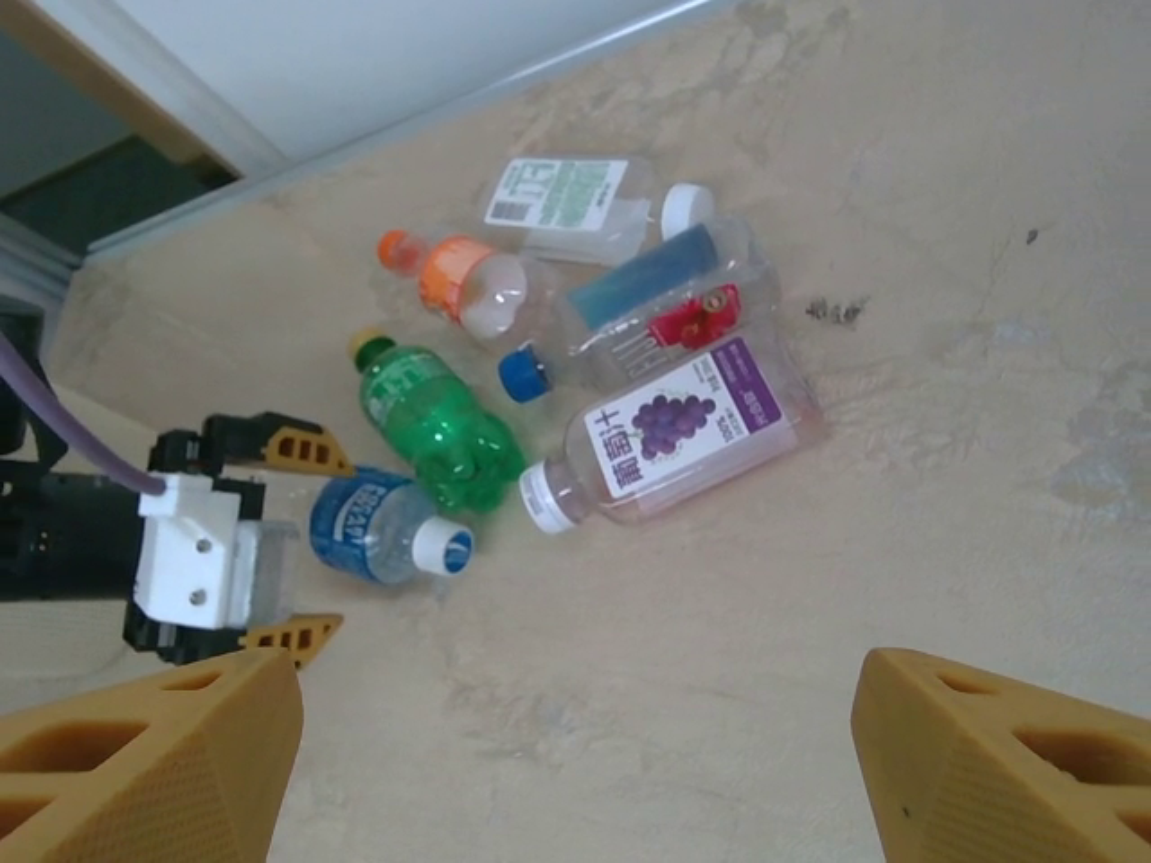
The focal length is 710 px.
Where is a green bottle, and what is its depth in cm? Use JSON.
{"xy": [464, 457], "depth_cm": 39.4}
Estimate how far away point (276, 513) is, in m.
0.517
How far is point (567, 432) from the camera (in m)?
0.384
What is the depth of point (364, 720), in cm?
42.1
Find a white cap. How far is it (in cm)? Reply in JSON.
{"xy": [441, 543], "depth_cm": 39.1}
